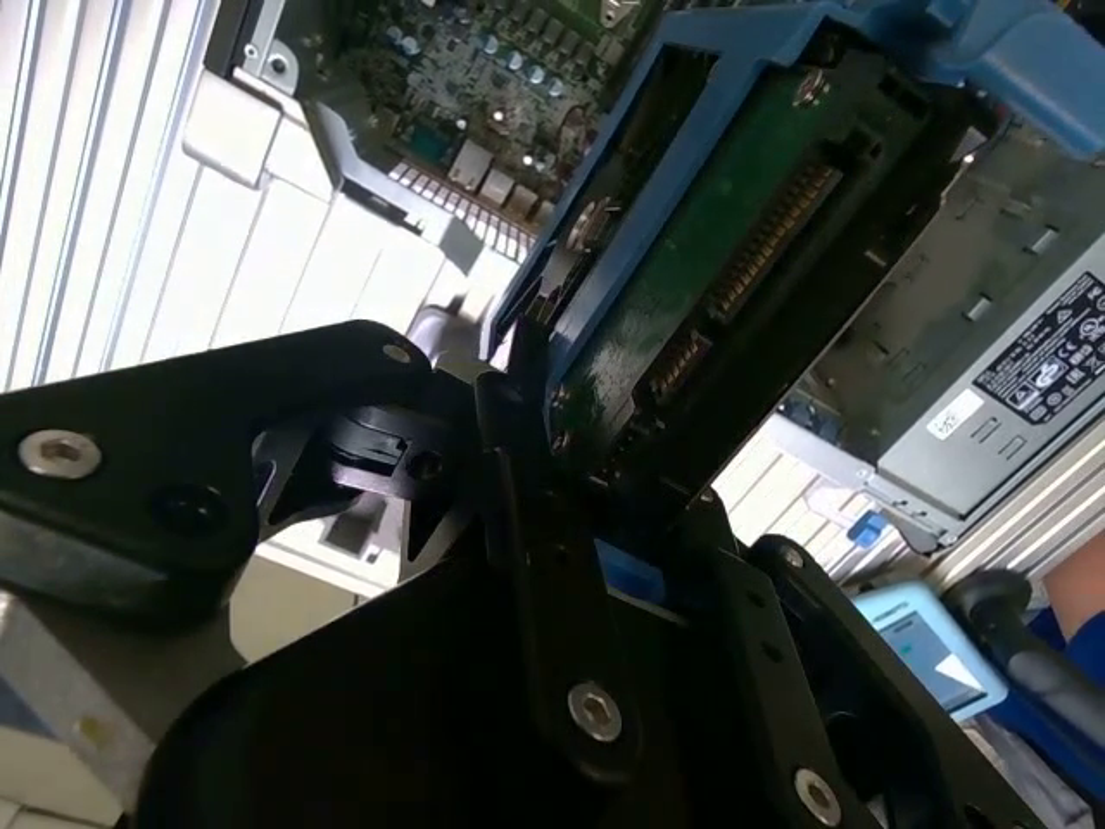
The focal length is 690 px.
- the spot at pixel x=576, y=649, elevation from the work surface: 15.6 inches
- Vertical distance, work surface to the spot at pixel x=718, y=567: 14.6 inches
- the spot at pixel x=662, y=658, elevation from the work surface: 15.2 inches
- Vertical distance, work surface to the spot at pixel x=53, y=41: 0.0 inches
